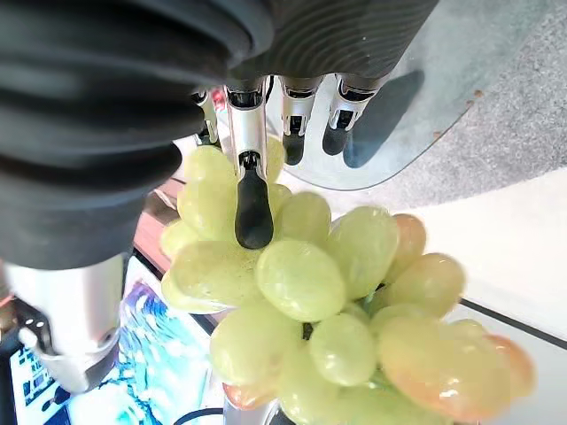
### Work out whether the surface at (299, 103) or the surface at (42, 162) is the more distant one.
the surface at (299, 103)

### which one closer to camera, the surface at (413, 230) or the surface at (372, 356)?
the surface at (372, 356)

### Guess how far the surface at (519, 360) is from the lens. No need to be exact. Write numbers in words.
seven centimetres

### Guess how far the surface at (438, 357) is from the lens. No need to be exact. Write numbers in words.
six centimetres

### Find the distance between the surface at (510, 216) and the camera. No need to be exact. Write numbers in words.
ninety-two centimetres

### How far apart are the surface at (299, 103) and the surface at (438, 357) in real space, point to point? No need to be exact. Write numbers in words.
eleven centimetres

